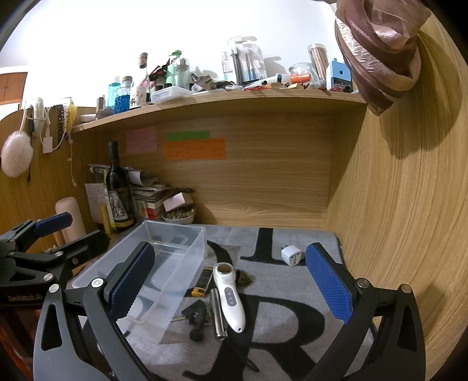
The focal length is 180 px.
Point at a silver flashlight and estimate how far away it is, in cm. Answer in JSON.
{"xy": [218, 314], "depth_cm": 23.8}
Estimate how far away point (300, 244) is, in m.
0.422
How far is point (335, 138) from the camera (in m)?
0.420
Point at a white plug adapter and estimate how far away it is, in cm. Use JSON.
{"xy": [291, 255], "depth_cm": 34.9}
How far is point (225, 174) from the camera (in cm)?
55.2
